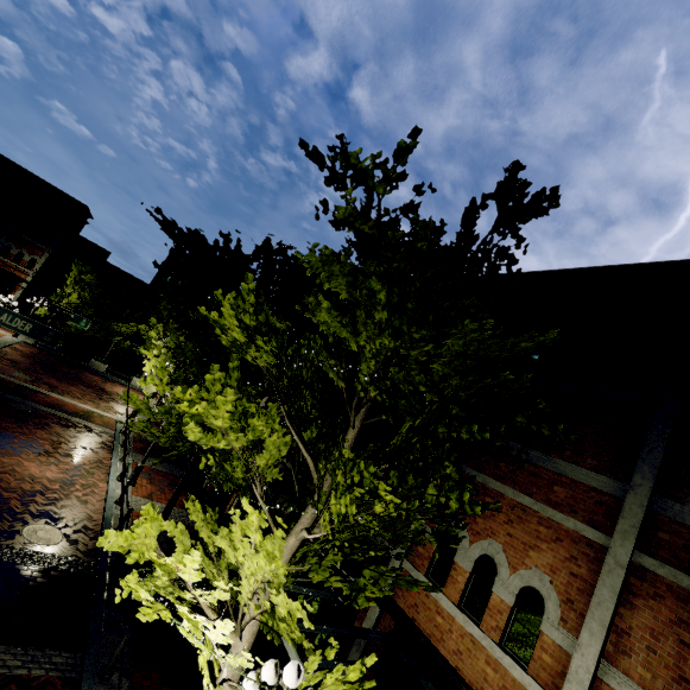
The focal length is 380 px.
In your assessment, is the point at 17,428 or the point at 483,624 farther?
the point at 17,428

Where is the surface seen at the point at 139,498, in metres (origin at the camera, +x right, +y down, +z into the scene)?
(-8.00, 5.96, 15.34)

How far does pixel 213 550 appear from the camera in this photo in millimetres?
5898

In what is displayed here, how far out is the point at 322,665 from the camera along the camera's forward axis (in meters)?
6.38

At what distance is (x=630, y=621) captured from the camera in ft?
18.1

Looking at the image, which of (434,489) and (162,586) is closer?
(434,489)

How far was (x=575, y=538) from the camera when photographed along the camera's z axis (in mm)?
6506

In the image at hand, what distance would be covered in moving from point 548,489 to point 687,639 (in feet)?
8.46

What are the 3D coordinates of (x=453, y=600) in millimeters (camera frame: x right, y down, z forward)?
(2171, 5071, 7652)

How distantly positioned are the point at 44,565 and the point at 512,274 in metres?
14.1

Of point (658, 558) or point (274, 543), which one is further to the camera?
point (658, 558)

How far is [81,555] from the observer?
10898 mm

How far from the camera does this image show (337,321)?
562 cm

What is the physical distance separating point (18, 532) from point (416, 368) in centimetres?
1201

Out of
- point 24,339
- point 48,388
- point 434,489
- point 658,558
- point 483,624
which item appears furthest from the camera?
point 24,339

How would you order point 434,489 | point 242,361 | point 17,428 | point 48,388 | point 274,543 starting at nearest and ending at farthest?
point 434,489, point 274,543, point 242,361, point 17,428, point 48,388

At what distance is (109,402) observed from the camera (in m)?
26.9

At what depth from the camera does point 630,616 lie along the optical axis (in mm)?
5529

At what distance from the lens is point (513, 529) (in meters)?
7.38

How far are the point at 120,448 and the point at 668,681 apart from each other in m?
21.0

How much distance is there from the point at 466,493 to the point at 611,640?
161 inches

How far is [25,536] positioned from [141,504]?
4598mm

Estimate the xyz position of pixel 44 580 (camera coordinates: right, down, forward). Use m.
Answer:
(-7.11, 5.56, 9.45)
